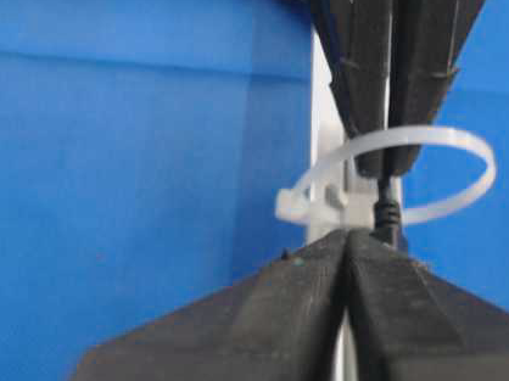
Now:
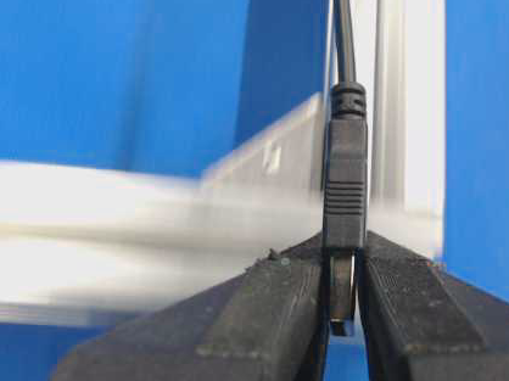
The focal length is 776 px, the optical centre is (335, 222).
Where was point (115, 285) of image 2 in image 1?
out of view
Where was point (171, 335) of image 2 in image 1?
on the gripper
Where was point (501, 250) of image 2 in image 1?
out of view
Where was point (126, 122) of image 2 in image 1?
out of view
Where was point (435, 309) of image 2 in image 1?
on the gripper
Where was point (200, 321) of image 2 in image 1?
on the gripper
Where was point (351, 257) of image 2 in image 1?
moved
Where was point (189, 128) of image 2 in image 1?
out of view
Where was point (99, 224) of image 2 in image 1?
out of view
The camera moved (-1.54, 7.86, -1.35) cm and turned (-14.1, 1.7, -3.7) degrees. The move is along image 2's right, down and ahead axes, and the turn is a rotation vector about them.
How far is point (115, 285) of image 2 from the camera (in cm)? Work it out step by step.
Match in image 1: out of view, so can't triangulate
Depth by eye ≈ 16.7 cm
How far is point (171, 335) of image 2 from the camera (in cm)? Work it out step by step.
Match in image 1: it moves with the camera, so can't triangulate
Depth by eye ≈ 8.2 cm
